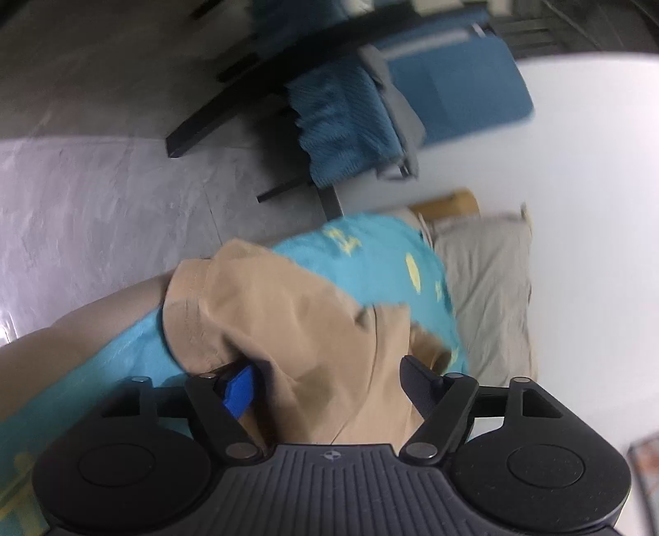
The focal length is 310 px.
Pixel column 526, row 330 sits 37.0 in from the camera.
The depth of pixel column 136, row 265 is 19.2 in.
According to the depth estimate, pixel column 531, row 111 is 31.2 in from the camera.
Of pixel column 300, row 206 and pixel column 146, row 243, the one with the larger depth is pixel column 300, row 206.
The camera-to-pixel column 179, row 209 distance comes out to 23.4 in.
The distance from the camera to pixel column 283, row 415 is 5.2 in.
